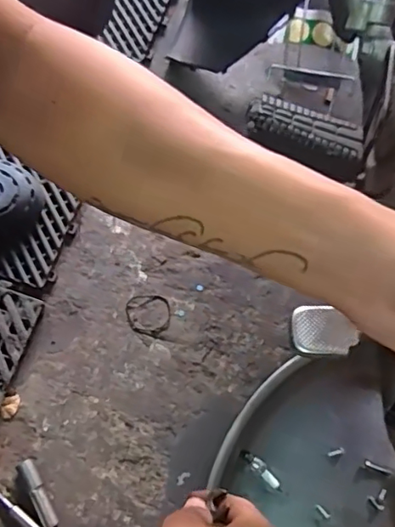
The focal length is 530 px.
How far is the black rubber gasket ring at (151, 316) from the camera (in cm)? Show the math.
Edge pixels: (125, 315), (172, 315)
True size ≈ 6.0 cm
Size in pixels = 172 − 125 = 47 px
Distance = focal length × true size ÷ size in pixels = 530 × 6.0 ÷ 47 = 67.7 cm
